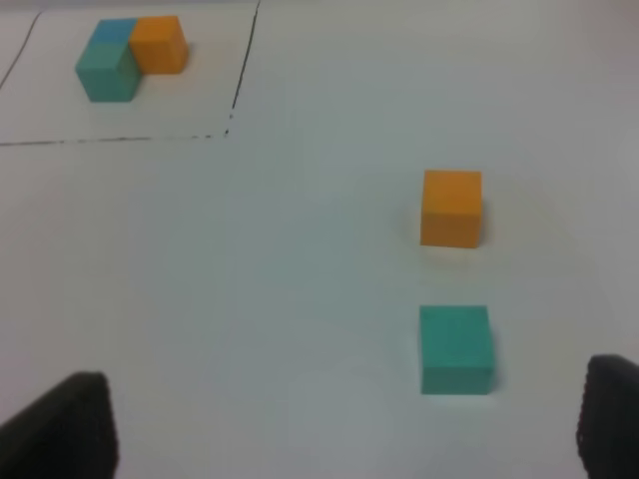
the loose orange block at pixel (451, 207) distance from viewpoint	41 cm.
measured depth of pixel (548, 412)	36 cm.
